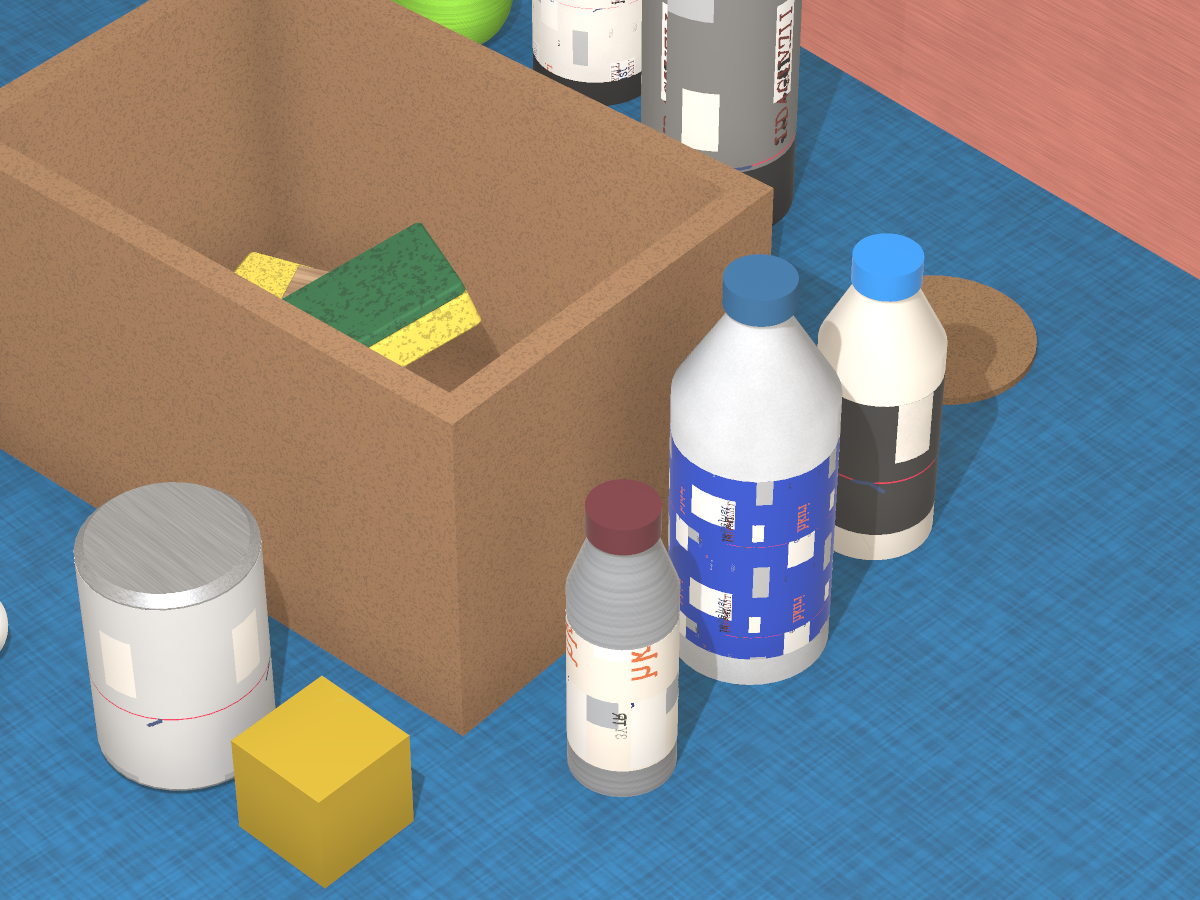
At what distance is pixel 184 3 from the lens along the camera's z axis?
157.5 centimetres

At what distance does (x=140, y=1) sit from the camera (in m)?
1.881

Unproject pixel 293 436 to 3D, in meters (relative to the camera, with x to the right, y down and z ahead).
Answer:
(-0.125, -0.005, 1.434)

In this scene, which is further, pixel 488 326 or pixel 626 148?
pixel 488 326

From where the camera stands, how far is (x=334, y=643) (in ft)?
4.910

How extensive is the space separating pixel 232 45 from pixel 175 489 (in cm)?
28.2

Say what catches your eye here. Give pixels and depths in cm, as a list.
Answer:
- can (174, 631): 137.8 cm
- cube (323, 781): 137.7 cm

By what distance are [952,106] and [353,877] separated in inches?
30.74

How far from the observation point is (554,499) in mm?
1440

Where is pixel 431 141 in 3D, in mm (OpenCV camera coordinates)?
(-76, -139, 1587)

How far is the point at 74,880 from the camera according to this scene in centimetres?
140.5

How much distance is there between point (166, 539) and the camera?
1.394 metres

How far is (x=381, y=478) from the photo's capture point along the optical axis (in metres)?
1.407

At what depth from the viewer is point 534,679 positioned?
4.892 feet

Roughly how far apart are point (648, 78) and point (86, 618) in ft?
1.446

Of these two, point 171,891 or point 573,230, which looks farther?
point 573,230

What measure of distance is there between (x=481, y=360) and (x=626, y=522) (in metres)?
0.306

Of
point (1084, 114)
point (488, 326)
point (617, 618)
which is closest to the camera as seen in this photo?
point (617, 618)
